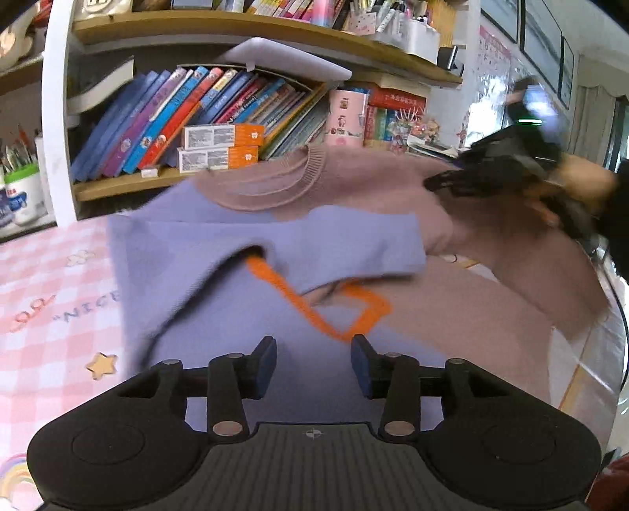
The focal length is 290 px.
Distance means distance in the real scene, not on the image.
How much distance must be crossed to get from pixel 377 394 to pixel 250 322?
0.302 feet

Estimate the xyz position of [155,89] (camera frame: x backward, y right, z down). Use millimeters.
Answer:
(-386, -281, -322)

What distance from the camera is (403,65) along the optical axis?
0.571 m

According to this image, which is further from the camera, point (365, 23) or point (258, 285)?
point (365, 23)

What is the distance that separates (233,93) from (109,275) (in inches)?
15.93

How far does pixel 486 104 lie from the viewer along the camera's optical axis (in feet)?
3.810

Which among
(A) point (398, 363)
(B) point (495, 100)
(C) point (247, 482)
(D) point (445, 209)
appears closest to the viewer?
(C) point (247, 482)

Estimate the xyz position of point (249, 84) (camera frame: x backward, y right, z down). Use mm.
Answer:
(-466, -123, -356)

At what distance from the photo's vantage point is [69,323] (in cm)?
18.5

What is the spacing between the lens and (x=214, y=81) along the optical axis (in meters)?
0.434

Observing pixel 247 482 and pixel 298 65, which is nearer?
pixel 247 482

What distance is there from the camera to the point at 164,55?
0.399 metres

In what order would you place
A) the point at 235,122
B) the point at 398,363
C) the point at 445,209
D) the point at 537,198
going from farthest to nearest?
the point at 235,122
the point at 445,209
the point at 537,198
the point at 398,363

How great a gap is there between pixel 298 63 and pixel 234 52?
0.378ft

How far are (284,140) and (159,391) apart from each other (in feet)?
1.898

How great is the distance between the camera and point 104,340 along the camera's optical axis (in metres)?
0.181

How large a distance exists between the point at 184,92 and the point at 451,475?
579 millimetres

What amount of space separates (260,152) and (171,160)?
0.179 m

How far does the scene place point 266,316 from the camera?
6.54 inches

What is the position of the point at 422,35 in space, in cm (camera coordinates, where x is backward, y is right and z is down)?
(-47.7, 24.9, -54.7)

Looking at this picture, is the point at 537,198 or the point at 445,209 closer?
the point at 537,198

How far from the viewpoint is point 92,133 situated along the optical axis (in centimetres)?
36.0

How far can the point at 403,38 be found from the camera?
18.39 inches
